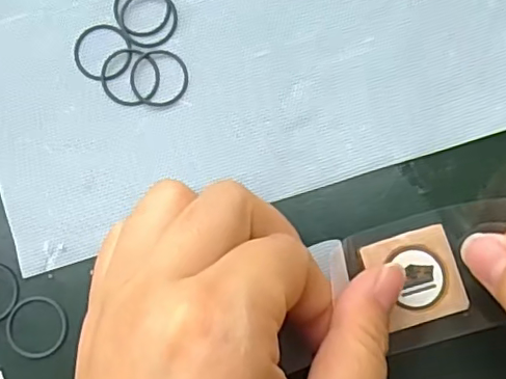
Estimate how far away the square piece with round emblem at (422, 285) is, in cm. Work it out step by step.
Opposite edges: (400, 234), (429, 321)
Physical size ≈ 3.1 cm
Size in pixels = √((429 - 400)² + (321 - 234)²) = 92 px
Focal length ≈ 580 px
Distance from the camera = focal length · physical size / size in pixels = 580 · 3.1 / 92 = 19.5 cm
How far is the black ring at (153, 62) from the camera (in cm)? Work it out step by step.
Opposite edges: (129, 78), (189, 78)
Physical size ≈ 2.1 cm
Size in pixels = 189 - 129 = 60 px
Distance from the camera = focal length · physical size / size in pixels = 580 · 2.1 / 60 = 20.3 cm
